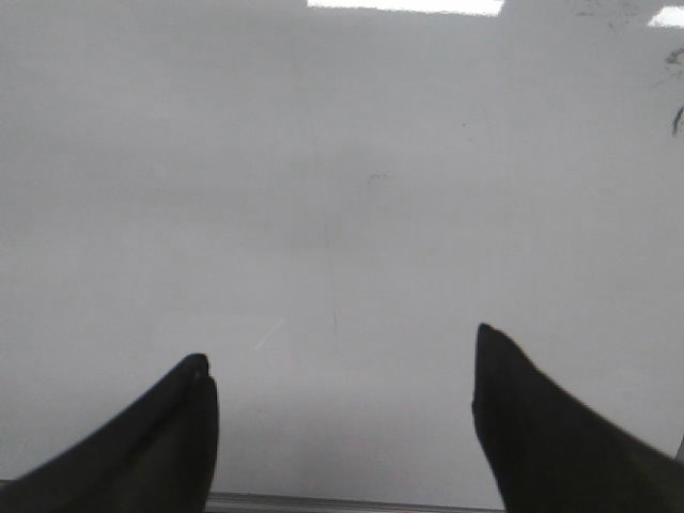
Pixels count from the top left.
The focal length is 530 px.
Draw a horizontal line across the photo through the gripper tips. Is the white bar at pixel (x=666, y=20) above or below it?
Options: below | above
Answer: above
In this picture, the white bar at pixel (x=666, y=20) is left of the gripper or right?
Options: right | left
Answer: right
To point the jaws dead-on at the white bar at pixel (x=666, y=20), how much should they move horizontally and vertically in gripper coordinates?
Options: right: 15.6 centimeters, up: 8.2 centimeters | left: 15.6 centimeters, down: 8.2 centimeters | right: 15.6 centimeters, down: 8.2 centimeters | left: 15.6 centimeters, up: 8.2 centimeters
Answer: right: 15.6 centimeters, up: 8.2 centimeters
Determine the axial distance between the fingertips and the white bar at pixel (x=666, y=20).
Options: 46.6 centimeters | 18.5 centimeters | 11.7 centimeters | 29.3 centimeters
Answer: 18.5 centimeters
